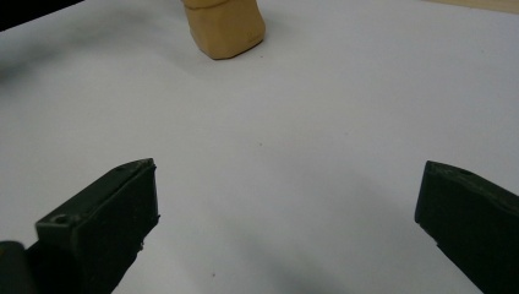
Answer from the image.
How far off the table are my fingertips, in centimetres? The drop is 6.4 centimeters.
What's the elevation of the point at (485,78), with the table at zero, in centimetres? It's 0.0 centimeters up.
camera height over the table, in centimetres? It's 15.5 centimeters up.
